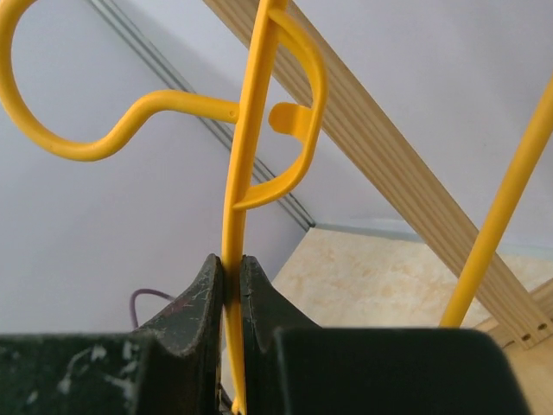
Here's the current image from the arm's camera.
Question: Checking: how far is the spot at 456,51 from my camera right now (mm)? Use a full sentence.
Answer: The distance between the lens and the spot at 456,51 is 439mm.

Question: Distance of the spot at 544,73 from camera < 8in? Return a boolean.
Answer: False

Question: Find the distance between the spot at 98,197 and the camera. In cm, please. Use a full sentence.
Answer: The camera is separated from the spot at 98,197 by 78.3cm.

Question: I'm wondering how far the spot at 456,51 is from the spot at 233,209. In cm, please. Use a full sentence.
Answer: A straight line from the spot at 233,209 to the spot at 456,51 would be 42.2cm long.

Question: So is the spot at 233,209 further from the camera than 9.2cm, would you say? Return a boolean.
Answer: True

